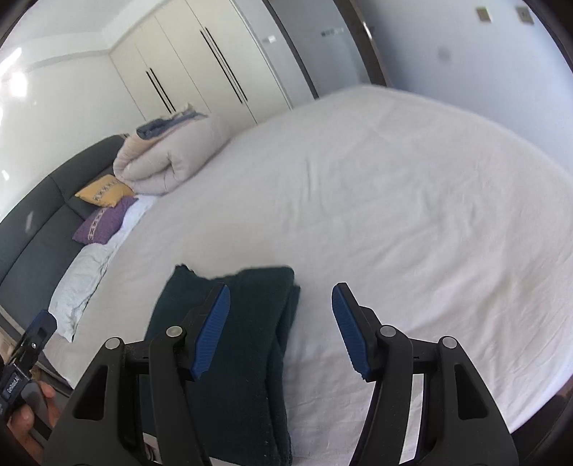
The spot at pixel 144,160 or the spot at pixel 229,207, farther from camera?
The spot at pixel 144,160
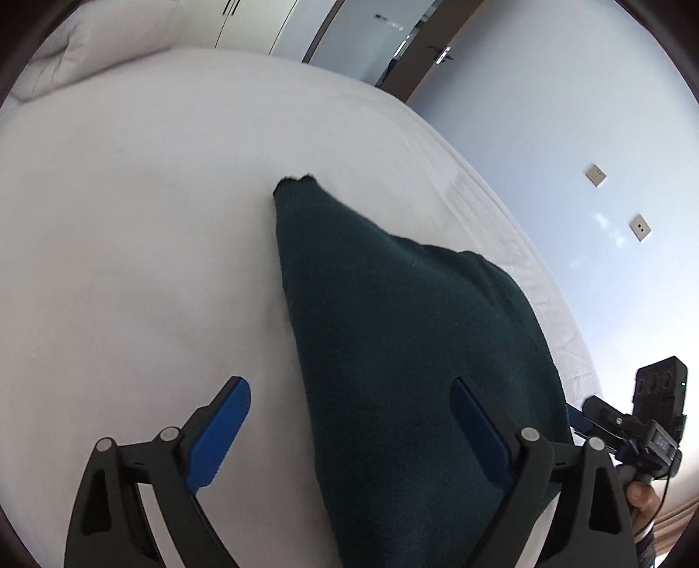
The spot at pixel 521,149 or the spot at pixel 298,133, farther from camera?
The spot at pixel 521,149
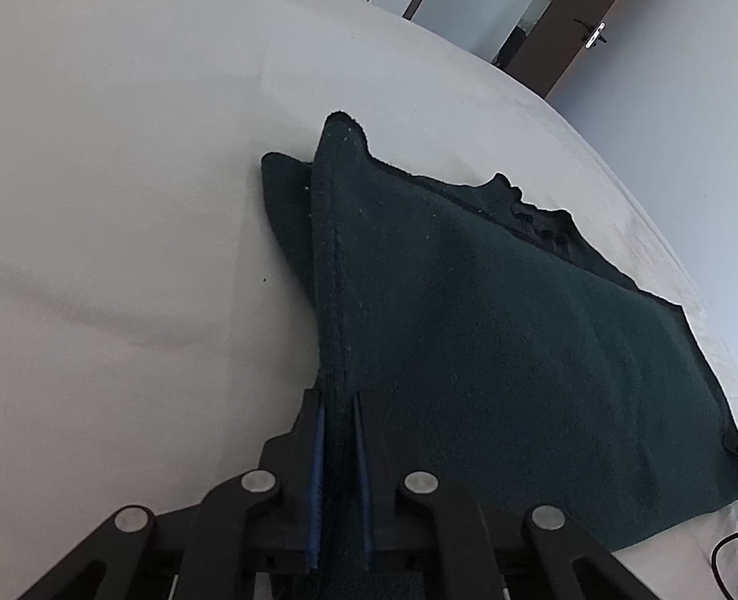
The spot at pixel 336,581 or the spot at pixel 453,132, farther from camera?
The spot at pixel 453,132
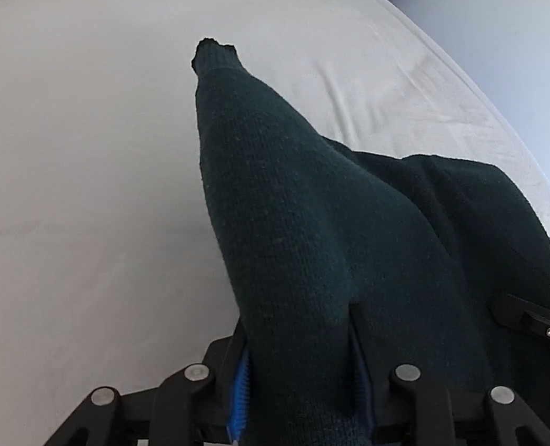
The spot at pixel 196,224 or the spot at pixel 371,119, farther from camera?
The spot at pixel 371,119
